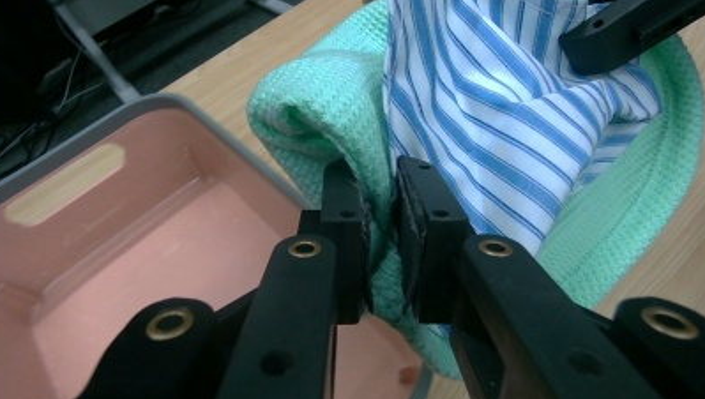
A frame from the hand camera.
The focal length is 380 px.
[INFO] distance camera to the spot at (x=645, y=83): 0.146 meters
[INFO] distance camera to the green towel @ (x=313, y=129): 0.100 meters
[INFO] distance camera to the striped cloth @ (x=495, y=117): 0.119 meters
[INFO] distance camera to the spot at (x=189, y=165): 0.322 meters
